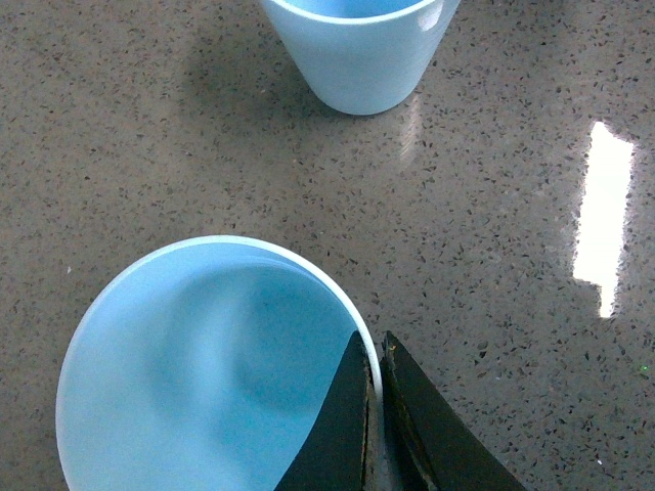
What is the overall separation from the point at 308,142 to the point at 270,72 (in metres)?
0.04

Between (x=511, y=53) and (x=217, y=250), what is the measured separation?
17.4cm

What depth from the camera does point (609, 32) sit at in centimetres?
18.9

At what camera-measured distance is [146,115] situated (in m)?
0.21

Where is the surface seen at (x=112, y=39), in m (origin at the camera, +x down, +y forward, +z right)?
(-0.112, 0.213, -0.113)

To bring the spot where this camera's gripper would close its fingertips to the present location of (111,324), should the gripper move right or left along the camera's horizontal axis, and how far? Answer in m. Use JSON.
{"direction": "left", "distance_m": 0.064}

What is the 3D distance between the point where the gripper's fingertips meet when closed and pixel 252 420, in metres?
0.08

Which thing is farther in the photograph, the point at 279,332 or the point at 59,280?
the point at 59,280

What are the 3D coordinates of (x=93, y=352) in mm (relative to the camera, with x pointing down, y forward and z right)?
(25, 101, -58)

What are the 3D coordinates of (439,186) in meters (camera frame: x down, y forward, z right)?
(-0.030, 0.188, 0.052)

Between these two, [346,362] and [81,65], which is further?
[81,65]

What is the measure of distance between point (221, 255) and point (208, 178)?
0.10 metres

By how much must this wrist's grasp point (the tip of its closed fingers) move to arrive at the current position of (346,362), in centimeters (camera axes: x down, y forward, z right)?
(0.2, -1.7, -0.5)

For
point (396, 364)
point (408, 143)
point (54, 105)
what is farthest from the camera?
point (54, 105)

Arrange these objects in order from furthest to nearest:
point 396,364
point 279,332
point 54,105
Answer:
point 54,105, point 279,332, point 396,364

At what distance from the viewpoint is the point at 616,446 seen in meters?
0.17

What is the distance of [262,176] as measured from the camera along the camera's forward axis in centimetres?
19.7

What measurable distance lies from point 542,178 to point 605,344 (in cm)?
7.7

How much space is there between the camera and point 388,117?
0.636 feet

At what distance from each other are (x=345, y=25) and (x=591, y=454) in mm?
189

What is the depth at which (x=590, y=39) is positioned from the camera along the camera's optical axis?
18.9 centimetres

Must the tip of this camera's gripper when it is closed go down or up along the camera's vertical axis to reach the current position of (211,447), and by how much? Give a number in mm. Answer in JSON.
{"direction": "down", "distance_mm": 43}

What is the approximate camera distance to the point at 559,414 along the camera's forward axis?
0.563ft

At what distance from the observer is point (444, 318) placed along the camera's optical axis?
18.1 cm

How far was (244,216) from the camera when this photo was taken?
195mm

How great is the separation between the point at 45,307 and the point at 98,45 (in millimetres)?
138
